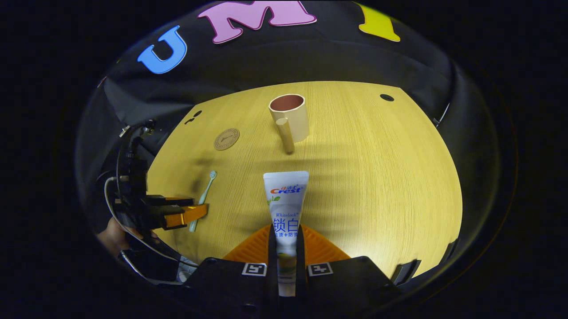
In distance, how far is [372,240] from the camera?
178mm

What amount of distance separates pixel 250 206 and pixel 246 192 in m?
0.037

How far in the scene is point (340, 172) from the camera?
0.270m

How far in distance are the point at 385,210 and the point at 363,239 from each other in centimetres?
7.3

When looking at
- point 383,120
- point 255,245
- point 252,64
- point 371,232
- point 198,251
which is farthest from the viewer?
point 252,64

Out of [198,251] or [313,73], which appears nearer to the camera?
[198,251]

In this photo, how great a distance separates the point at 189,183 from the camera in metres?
0.353

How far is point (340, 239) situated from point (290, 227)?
14.3 centimetres

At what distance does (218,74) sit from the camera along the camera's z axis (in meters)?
0.470

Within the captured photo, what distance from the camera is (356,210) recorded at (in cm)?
22.0

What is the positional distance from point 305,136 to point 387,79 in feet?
1.670

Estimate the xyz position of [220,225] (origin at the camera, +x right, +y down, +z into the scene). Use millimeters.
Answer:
(-141, 155, 264)

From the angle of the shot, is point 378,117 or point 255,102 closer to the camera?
point 378,117

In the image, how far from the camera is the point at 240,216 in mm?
267

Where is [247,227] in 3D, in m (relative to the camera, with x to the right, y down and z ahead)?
(-0.073, 0.145, 0.250)

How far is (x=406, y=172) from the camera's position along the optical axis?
0.745ft

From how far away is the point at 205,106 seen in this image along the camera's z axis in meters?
0.649

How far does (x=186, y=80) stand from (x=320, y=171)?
765mm

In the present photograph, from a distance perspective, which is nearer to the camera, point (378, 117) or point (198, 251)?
point (198, 251)

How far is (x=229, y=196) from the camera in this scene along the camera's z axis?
302 millimetres

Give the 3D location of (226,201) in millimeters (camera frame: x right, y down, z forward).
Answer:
(-130, 99, 295)

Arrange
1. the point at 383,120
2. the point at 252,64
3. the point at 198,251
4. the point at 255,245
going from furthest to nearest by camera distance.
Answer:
the point at 252,64, the point at 383,120, the point at 198,251, the point at 255,245

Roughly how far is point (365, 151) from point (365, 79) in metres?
0.433
